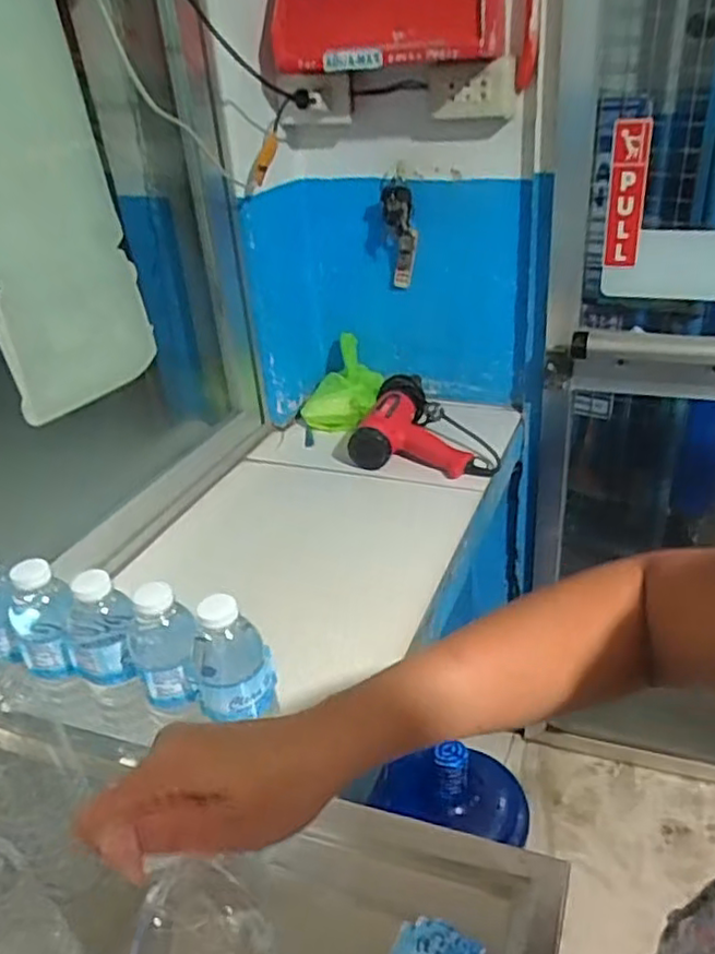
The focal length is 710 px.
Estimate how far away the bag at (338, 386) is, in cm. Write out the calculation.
Edges: (355, 337), (306, 427)
True span ≈ 18.6 cm
Span in the image = √((355 − 306)² + (427 − 337)²) = 102 px
Distance = focal length × true span ÷ span in the image = 710 × 18.6 ÷ 102 = 129.5 cm
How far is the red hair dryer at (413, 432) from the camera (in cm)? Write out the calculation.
Edges: (346, 443), (499, 459)
True span ≈ 25.4 cm
Span in the image = √((499 − 346)² + (459 − 443)²) = 154 px
Distance = focal length × true span ÷ span in the image = 710 × 25.4 ÷ 154 = 117.1 cm
